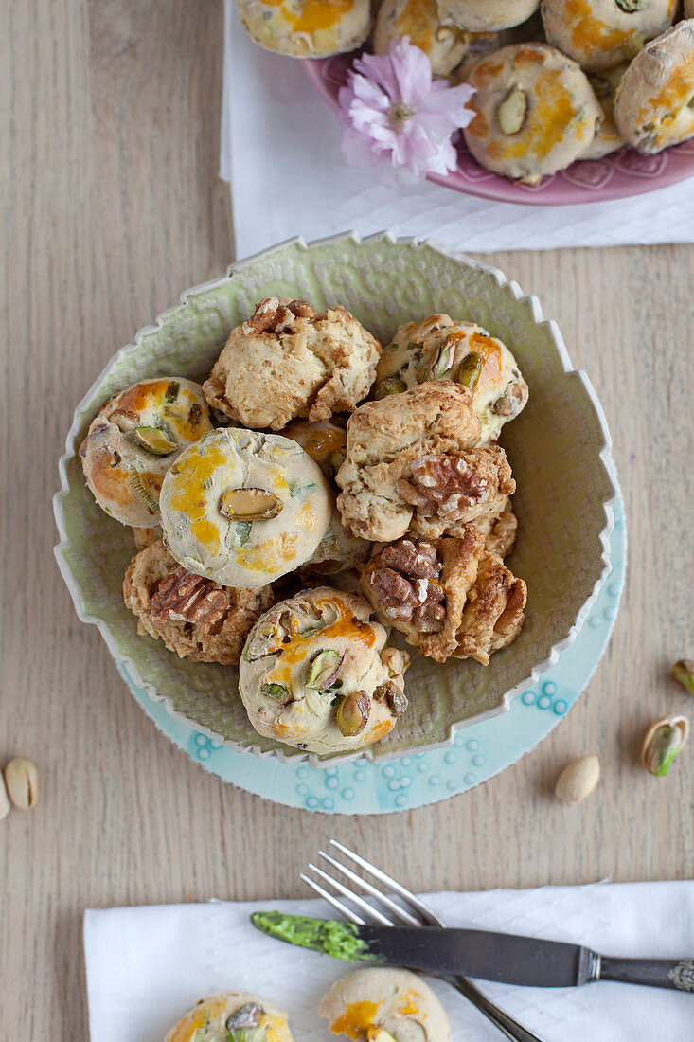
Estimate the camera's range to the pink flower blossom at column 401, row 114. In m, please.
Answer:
about 0.462 m
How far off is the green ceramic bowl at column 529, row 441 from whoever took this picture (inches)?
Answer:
about 17.1 in
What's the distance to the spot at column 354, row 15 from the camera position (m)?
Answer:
about 0.463 m
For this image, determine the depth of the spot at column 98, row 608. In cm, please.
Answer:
about 43.0 cm
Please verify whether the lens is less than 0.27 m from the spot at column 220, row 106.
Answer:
no
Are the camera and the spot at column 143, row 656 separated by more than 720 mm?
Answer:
no
